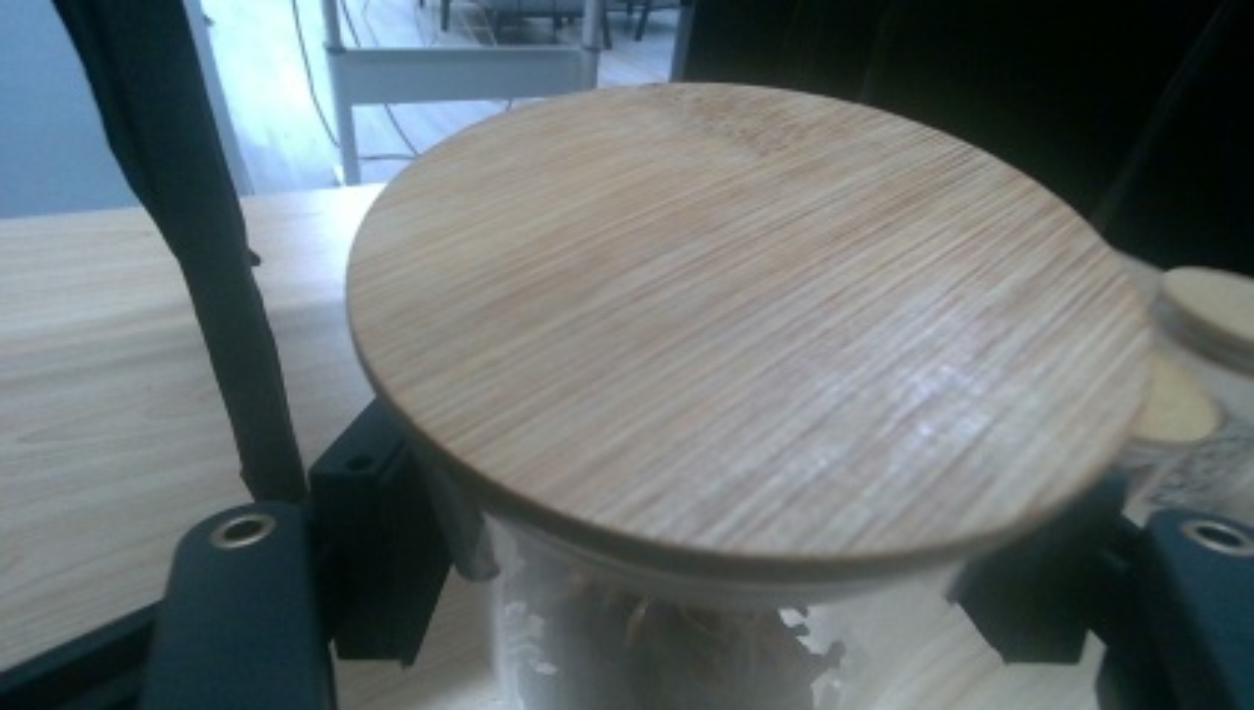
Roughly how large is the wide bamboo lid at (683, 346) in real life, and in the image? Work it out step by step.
Real span ~ 7.6 cm
Edges: (356, 346), (1149, 346)
Span in the image = 1149 - 356 = 793 px
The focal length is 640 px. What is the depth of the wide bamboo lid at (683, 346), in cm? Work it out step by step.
Distance = focal length * real span / span in the image = 640 * 7.6 / 793 = 6.1 cm
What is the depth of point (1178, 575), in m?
0.060
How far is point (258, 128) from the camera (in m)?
1.868
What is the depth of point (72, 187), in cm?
136.9
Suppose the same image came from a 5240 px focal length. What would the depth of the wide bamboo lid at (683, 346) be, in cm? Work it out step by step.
Distance = focal length * real span / span in the image = 5240 * 7.6 / 793 = 50.2 cm
